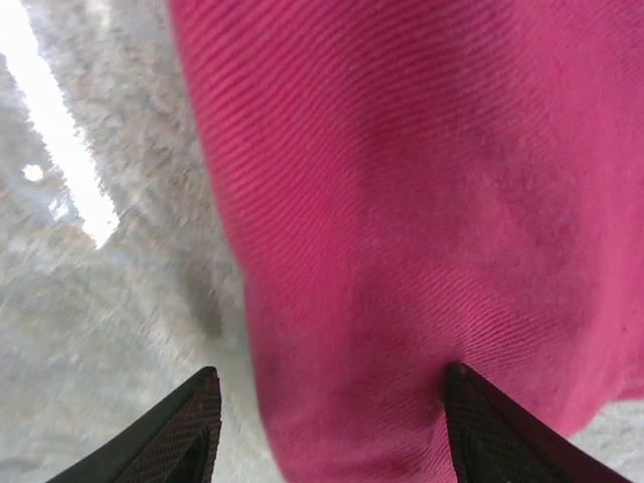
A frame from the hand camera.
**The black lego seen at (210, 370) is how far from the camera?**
Not in view

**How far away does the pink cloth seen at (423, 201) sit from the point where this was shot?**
~86 mm

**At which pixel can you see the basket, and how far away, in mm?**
Basket not found

